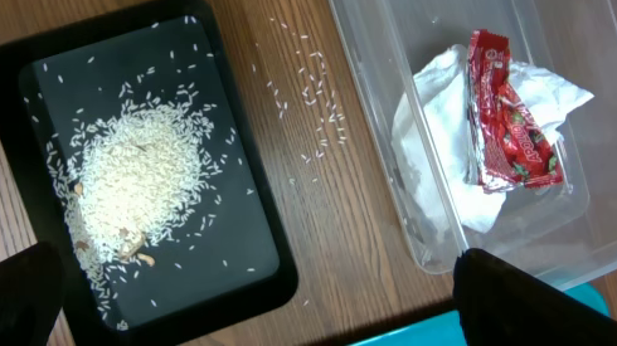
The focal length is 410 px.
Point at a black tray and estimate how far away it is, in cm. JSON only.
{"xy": [208, 295], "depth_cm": 36.9}
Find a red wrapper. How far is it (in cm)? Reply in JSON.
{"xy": [514, 159], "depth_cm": 33.2}
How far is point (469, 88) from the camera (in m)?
0.34
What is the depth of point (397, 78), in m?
0.36
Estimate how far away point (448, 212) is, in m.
0.29
